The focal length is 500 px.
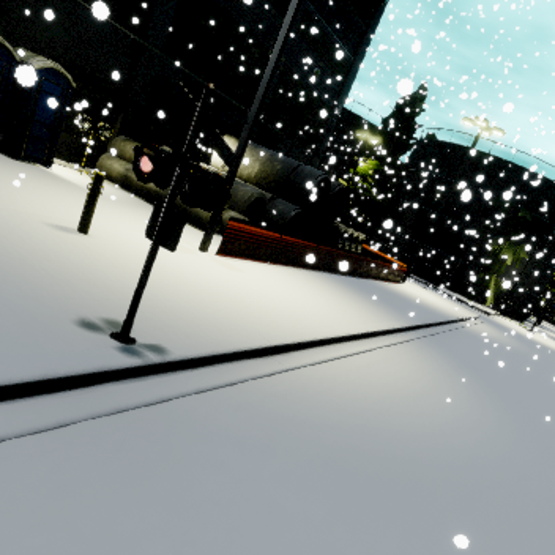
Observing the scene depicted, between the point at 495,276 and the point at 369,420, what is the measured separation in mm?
44534

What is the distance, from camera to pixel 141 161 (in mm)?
5602

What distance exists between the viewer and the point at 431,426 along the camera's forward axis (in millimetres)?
8328

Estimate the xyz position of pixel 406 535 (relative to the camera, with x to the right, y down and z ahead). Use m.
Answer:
(1.28, 2.57, 4.70)

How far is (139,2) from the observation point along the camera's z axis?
19.9 meters

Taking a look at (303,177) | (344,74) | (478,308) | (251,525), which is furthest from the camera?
(478,308)

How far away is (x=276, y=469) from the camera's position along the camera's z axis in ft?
16.2

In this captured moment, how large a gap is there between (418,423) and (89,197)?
286 inches

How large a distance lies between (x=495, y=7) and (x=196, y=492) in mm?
17307

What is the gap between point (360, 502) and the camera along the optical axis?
16.3 feet

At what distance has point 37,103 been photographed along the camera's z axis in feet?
51.8

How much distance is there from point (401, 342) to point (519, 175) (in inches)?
1500

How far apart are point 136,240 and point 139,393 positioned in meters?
6.76

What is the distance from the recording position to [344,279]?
68.4 ft

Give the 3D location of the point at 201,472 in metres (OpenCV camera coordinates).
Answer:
(-0.69, 1.77, 4.33)

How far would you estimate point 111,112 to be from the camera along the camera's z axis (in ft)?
68.1

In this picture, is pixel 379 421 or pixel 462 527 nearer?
pixel 462 527

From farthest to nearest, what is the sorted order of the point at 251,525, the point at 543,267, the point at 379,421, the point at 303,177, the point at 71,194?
the point at 543,267 → the point at 303,177 → the point at 71,194 → the point at 379,421 → the point at 251,525

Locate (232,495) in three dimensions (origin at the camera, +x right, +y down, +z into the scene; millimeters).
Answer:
(-396, 1927, 4185)

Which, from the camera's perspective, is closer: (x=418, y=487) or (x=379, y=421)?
(x=418, y=487)

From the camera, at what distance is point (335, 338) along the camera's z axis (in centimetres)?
1050

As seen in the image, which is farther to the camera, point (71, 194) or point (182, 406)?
point (71, 194)

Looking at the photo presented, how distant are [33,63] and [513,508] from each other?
53.2ft
